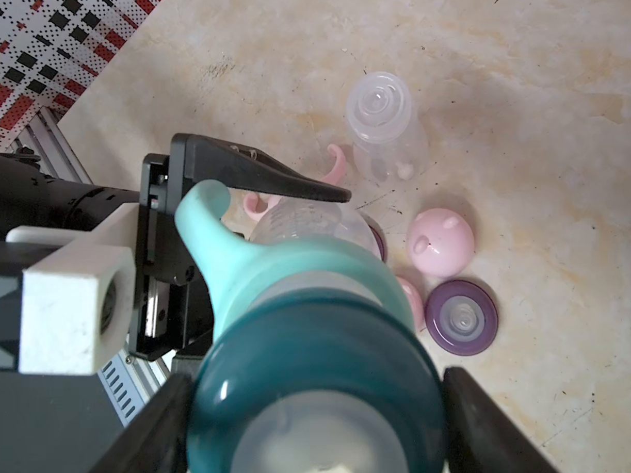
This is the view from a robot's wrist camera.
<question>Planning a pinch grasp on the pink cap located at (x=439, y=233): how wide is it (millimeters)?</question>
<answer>Around 63 millimeters</answer>
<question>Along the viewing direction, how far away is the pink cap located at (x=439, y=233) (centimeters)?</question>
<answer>Around 33.1 centimeters</answer>
